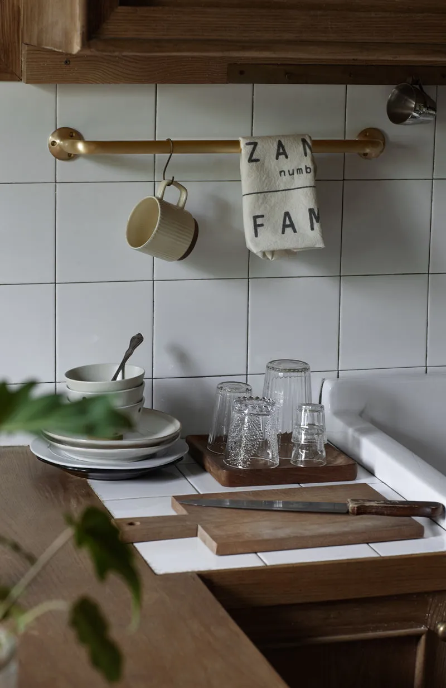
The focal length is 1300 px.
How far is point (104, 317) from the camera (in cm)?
209.1
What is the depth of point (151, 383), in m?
2.134
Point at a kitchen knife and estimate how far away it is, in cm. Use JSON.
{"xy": [325, 505], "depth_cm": 182.7}
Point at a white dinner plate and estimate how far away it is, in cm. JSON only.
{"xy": [114, 465], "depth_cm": 191.1}
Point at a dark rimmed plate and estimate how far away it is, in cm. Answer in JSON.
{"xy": [110, 474], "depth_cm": 191.9}
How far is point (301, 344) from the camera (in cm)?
219.1
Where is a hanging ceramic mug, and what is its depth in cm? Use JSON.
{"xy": [163, 226], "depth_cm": 198.5}
